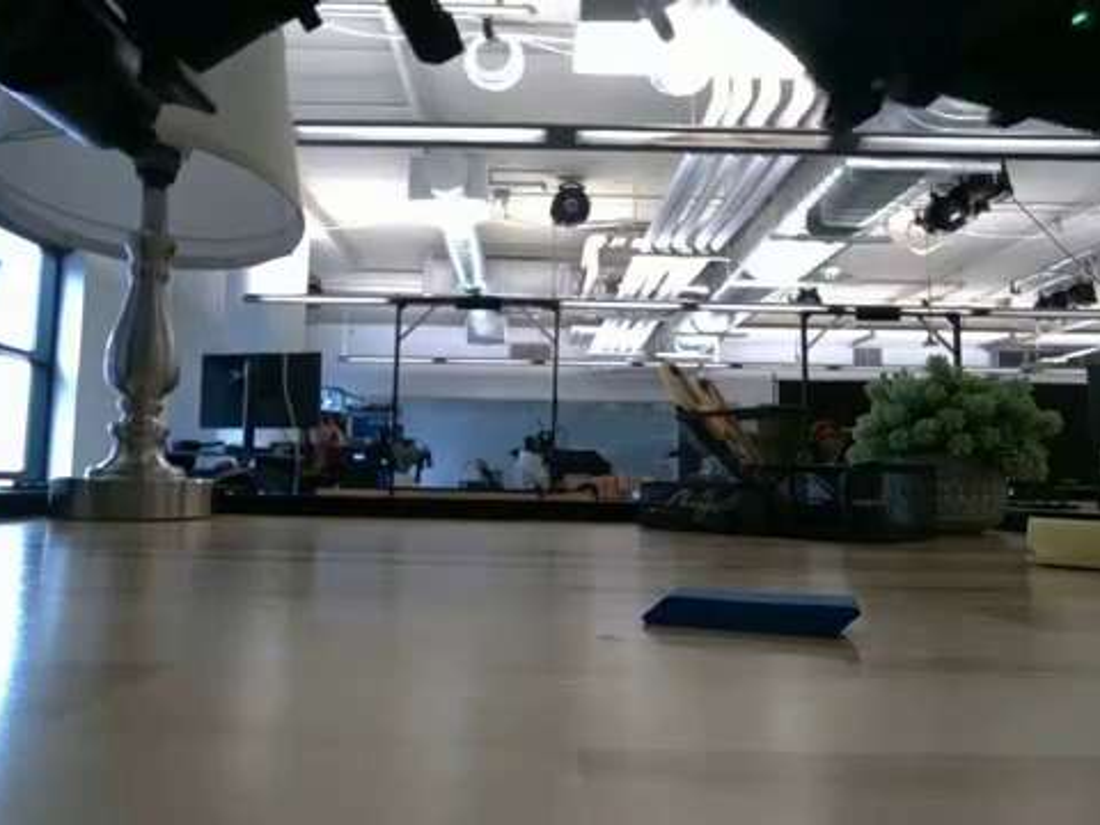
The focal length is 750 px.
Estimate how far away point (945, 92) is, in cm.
34.3
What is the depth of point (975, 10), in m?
0.268
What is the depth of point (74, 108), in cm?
34.7
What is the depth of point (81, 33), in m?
0.333
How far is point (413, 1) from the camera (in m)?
0.419
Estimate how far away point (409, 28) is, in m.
0.409
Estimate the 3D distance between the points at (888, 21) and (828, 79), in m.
0.065
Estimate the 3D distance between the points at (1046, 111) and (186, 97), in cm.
39.5
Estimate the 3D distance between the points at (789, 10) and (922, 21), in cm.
7.7
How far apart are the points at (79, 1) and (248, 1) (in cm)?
7.3
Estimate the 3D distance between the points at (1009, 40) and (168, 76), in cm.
36.6
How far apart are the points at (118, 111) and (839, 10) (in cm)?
33.4
